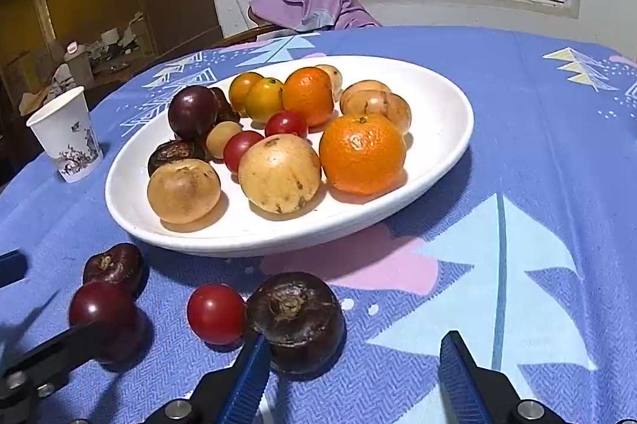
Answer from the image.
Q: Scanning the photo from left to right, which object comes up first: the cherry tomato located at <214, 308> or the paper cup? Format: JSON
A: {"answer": "the paper cup"}
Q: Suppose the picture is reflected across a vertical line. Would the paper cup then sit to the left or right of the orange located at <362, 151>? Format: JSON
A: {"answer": "right"}
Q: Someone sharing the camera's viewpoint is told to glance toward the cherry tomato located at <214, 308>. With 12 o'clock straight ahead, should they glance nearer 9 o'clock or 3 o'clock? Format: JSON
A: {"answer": "9 o'clock"}
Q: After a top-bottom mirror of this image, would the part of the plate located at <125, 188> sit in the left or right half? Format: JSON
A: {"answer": "left"}
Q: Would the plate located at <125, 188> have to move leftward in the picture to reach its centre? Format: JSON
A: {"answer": "no"}
